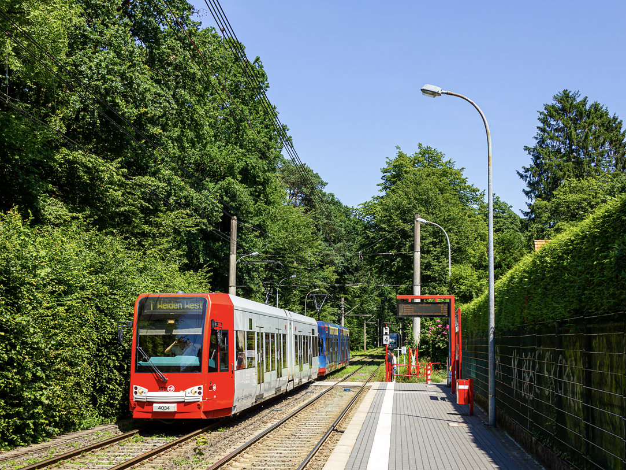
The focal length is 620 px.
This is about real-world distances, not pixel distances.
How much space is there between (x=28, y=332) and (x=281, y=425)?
6.85 meters

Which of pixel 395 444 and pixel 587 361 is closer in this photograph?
pixel 587 361

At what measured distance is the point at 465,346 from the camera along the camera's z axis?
25102 millimetres

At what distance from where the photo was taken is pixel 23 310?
10886 mm

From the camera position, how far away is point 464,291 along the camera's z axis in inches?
1304

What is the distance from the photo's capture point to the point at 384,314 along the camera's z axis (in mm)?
67658

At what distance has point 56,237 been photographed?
14.1 m

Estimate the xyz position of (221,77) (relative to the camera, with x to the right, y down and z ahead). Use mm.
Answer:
(-6018, -10365, 40460)

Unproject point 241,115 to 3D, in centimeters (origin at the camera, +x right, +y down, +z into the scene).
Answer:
(-474, -794, 4086)

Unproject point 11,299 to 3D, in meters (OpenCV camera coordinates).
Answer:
(-5.33, 1.15, 10.91)

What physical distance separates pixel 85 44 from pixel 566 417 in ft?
76.1

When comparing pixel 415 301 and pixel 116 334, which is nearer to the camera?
pixel 116 334

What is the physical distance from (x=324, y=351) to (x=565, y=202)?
28761mm

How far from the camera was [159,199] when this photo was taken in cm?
2918

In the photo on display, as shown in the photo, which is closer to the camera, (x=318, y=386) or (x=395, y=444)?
(x=395, y=444)

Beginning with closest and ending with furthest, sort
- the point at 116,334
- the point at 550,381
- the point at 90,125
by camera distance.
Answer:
the point at 550,381 → the point at 116,334 → the point at 90,125

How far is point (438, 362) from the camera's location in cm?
3747

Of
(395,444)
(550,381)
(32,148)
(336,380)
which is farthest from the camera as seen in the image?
(336,380)

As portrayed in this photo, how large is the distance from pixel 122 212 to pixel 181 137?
507cm

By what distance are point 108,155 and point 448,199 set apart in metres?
29.8

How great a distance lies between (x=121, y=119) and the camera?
26109 millimetres

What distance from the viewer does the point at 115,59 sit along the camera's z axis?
78.6 feet

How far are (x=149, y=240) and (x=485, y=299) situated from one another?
1399 centimetres
